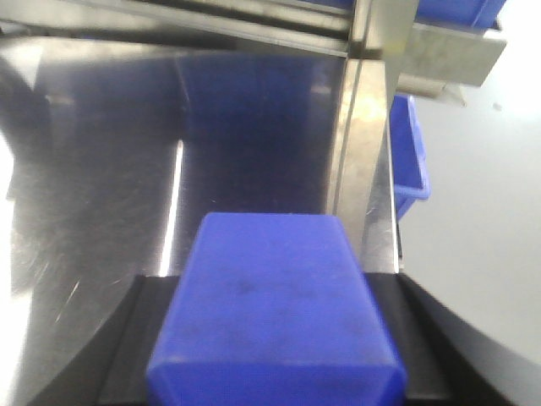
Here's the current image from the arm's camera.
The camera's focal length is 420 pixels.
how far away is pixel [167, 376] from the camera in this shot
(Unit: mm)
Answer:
67 mm
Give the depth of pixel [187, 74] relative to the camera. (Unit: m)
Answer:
0.458 m
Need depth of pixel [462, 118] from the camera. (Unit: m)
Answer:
1.505 m
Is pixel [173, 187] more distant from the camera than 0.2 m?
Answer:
yes
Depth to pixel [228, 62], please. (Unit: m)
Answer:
0.477 m
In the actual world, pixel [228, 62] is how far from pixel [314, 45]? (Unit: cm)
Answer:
10.2 cm
